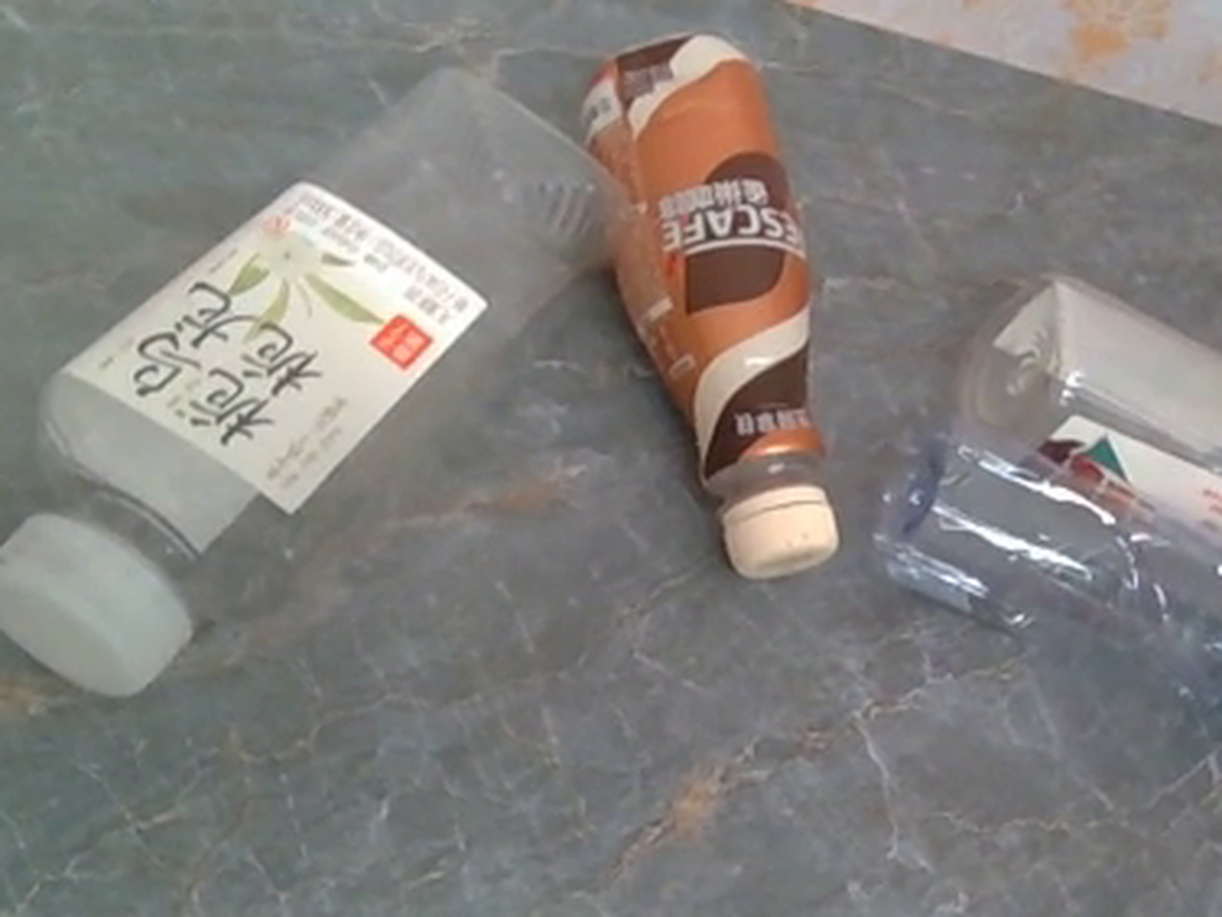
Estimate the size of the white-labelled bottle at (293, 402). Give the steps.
Actual size ≈ 19.3 cm
Edges: (4, 633), (592, 166)
Size in pixels = √((592 − 4)² + (633 − 166)²) = 751 px
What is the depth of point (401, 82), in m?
0.413
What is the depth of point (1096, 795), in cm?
41.1
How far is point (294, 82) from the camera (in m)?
0.393
